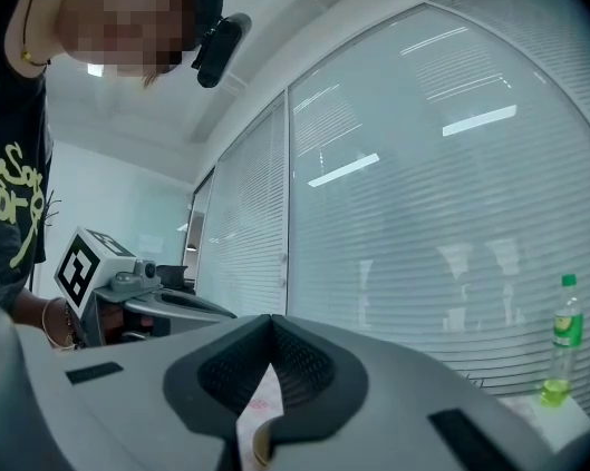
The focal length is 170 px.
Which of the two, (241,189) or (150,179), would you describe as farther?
(150,179)

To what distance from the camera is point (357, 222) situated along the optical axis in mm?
508

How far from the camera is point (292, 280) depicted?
2.017ft

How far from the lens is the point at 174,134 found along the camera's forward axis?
2.107 metres

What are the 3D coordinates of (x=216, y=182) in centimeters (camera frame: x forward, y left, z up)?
(149.1, 75.7, 53.1)

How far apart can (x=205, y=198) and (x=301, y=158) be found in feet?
5.297

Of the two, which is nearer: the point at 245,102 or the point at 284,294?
the point at 284,294

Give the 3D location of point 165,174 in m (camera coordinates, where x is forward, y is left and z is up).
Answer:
(1.925, 1.846, 0.902)

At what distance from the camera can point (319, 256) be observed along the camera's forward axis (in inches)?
22.54

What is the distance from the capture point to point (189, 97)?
66.74 inches

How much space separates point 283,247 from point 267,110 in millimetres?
1142

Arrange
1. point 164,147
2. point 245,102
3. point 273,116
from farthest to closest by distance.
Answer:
point 164,147 > point 245,102 > point 273,116

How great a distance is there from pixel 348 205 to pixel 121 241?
7.779 feet

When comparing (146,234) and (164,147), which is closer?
(146,234)

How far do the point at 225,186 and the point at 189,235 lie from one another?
4.029ft

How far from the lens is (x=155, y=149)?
1.848m

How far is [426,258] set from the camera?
1.191 feet

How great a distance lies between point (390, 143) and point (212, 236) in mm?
1280

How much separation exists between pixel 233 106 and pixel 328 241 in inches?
94.78

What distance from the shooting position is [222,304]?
91.8 centimetres

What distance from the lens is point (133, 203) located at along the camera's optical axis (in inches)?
60.98

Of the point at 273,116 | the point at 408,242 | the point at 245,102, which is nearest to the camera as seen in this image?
the point at 408,242

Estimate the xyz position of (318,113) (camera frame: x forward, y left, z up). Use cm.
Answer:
(71.5, -12.7, 59.5)
